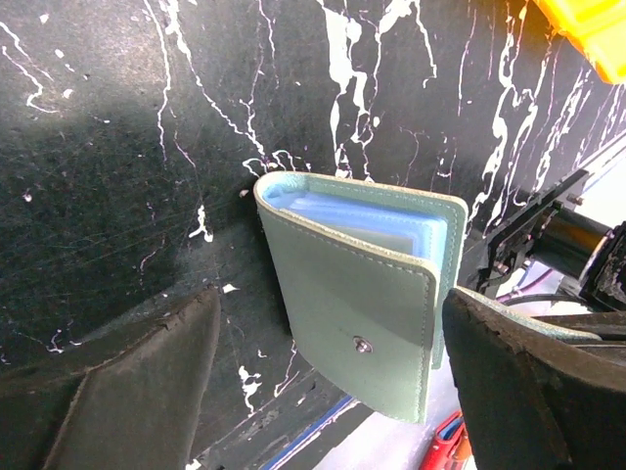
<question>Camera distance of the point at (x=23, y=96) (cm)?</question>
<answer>About 10.4 centimetres from the camera.</answer>
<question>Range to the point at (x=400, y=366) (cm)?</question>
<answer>It's roughly 15.7 centimetres from the lens.</answer>
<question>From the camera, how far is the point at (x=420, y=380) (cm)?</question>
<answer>Somewhere near 15.4 centimetres.</answer>
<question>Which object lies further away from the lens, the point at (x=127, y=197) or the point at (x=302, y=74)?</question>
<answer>The point at (x=302, y=74) is farther.</answer>
